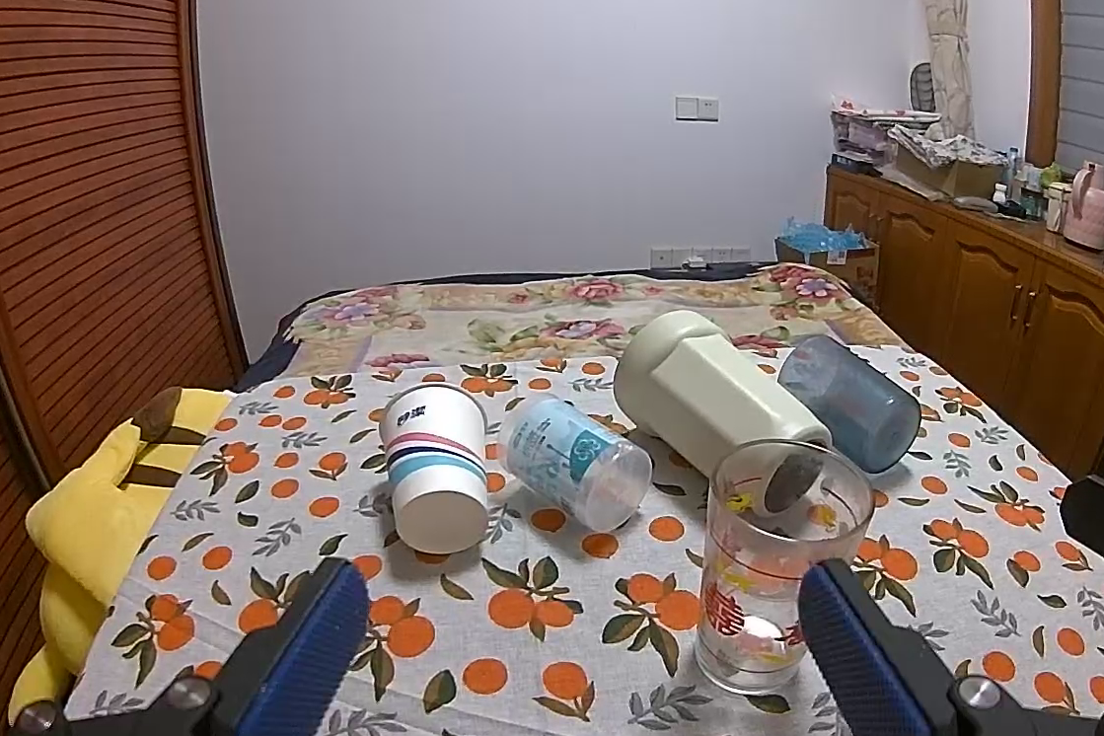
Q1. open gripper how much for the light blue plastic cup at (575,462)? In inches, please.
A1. approx. 2.1 inches

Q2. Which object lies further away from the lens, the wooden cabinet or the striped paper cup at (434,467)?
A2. the wooden cabinet

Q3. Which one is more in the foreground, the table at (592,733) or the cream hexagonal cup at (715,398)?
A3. the table

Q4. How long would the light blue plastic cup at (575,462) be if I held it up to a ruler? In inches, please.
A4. approx. 3.7 inches

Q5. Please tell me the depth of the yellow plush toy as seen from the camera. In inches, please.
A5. approx. 17.1 inches

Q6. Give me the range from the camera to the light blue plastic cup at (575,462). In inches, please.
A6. approx. 13.0 inches

